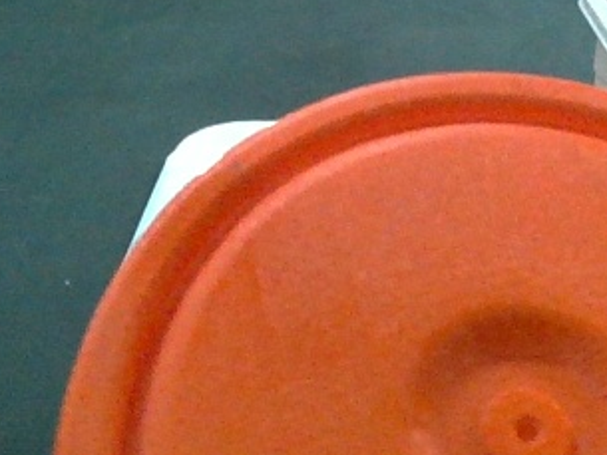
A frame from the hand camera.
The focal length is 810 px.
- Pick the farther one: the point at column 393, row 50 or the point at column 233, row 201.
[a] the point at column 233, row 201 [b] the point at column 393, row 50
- [b]
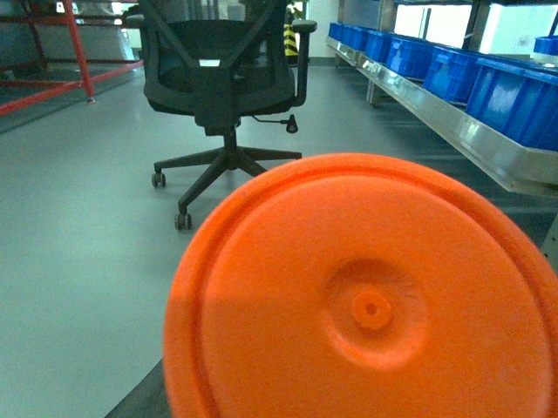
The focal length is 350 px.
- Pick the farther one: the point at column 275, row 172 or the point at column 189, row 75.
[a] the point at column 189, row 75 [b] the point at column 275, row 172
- [a]
